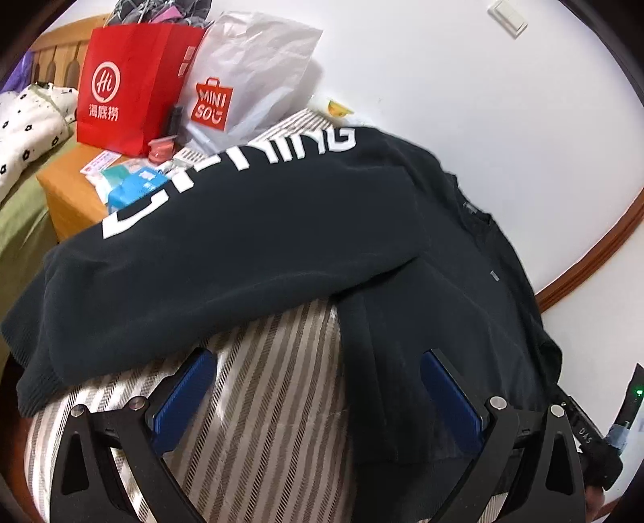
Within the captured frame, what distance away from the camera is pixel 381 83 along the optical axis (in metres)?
0.36

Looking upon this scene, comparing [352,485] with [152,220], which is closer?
[352,485]

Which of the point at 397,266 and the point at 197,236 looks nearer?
the point at 197,236

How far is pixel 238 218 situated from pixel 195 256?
0.152ft

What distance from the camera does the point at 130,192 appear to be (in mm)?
249

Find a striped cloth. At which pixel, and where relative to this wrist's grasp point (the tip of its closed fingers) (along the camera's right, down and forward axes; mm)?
[277, 402], offset (-21, 39, -2)

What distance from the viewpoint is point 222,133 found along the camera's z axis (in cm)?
36.7

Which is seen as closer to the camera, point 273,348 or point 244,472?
point 244,472

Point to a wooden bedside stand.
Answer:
(68,189)

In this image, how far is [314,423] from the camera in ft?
0.43

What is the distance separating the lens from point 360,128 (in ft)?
1.10

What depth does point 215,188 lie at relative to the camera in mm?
181

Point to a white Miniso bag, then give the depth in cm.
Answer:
[249, 76], 29.1 cm

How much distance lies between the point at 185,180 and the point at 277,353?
0.16m

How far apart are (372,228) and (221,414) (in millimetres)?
192

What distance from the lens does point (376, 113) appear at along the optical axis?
1.324 feet

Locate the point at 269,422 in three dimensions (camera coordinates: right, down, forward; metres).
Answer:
(-0.025, 0.083, 0.119)

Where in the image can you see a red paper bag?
(133,84)

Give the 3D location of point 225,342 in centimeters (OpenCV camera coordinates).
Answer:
(-5.1, 3.8, 13.2)

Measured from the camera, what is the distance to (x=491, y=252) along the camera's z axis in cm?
46.4

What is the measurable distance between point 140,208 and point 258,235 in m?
0.10
